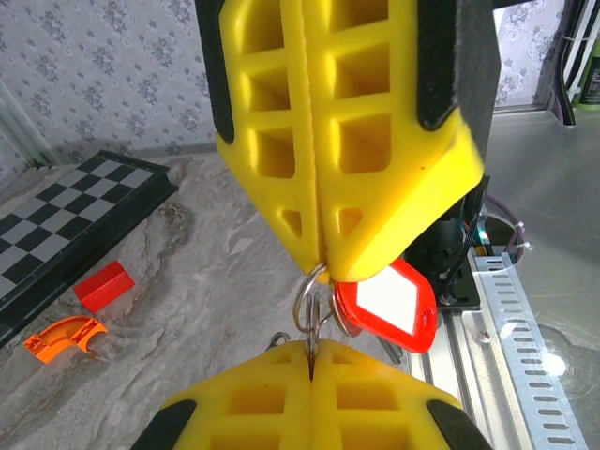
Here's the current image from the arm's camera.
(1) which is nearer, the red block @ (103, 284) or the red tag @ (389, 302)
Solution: red tag
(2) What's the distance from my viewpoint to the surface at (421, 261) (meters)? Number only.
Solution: 0.423
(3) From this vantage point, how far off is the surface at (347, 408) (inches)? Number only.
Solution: 2.7
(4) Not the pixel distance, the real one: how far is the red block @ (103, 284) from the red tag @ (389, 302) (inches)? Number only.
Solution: 17.6
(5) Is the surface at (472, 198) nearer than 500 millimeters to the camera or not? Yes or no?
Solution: yes
